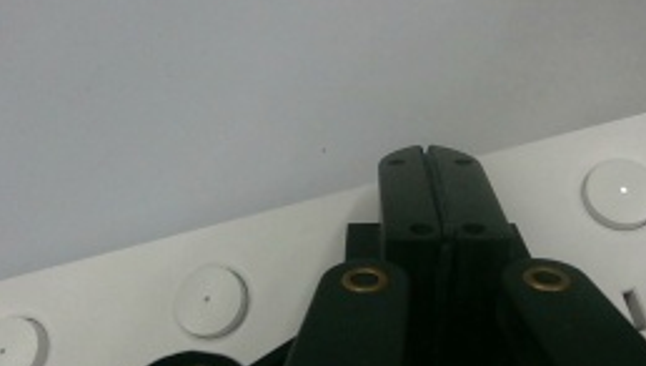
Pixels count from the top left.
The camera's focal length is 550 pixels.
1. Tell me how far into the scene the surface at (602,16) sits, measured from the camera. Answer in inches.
6.2 inches
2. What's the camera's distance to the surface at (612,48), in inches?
6.0 inches
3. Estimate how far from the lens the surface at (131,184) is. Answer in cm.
16.7 centimeters
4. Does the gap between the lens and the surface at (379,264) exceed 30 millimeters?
yes
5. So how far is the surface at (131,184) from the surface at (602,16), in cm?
14.9 centimeters
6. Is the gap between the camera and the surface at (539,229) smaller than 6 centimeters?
no
